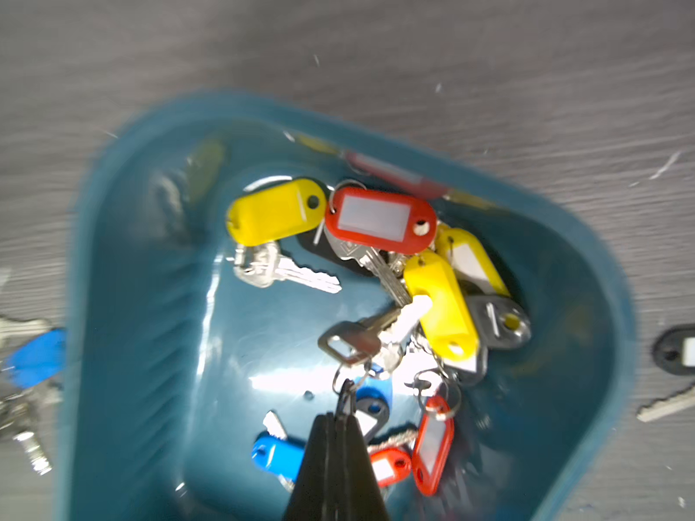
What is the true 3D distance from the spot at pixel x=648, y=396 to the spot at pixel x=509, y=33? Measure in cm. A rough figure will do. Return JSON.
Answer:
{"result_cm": 18}
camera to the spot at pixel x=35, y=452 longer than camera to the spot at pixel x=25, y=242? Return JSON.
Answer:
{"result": true}
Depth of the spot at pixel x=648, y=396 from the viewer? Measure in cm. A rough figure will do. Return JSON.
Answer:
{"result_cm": 15}
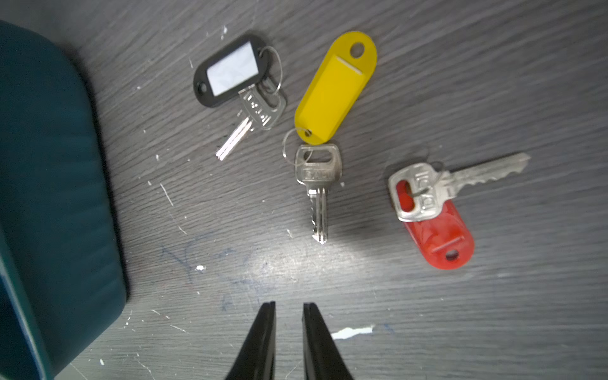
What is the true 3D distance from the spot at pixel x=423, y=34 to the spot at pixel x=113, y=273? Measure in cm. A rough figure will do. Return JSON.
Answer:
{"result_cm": 26}
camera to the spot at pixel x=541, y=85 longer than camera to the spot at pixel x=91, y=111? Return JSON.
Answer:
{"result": false}
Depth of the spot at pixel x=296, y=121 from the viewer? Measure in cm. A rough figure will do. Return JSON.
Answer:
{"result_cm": 11}
